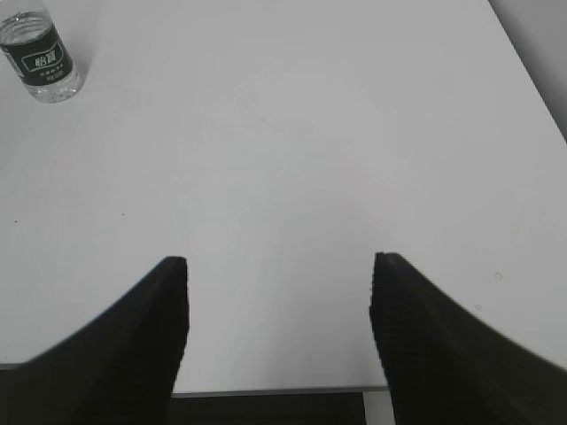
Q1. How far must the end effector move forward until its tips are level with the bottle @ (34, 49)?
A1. 35 cm

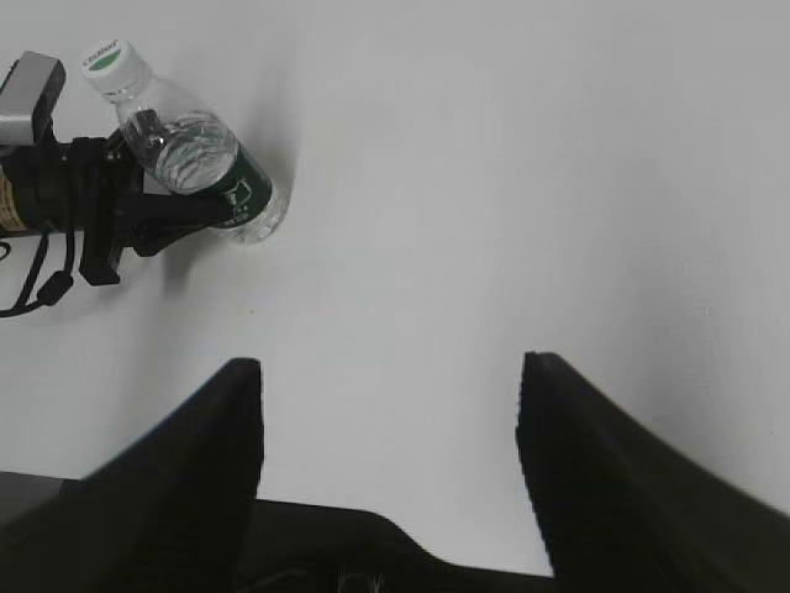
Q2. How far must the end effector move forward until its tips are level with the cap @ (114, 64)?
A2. 25 cm

